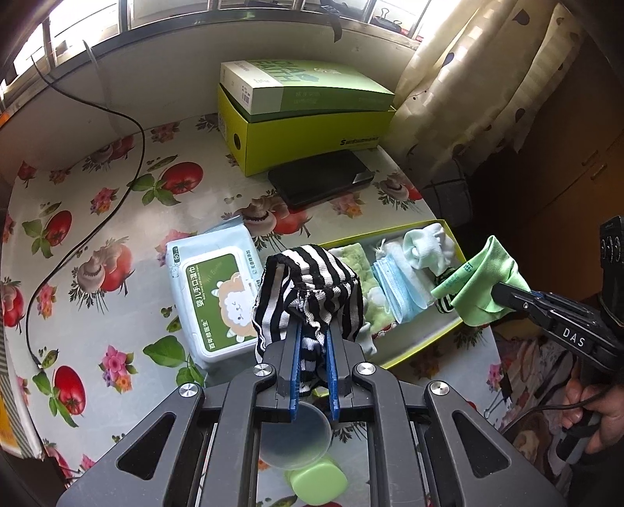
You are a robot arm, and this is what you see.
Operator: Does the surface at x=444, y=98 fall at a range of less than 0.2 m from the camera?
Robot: no
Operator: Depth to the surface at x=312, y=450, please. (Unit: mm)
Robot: 164 mm
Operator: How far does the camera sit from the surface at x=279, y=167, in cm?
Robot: 34.2 cm
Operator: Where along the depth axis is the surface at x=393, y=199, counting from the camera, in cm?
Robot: 38.0 cm
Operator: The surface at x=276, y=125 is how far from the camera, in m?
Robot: 0.270 m
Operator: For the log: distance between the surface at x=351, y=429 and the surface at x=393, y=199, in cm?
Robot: 34.9 cm
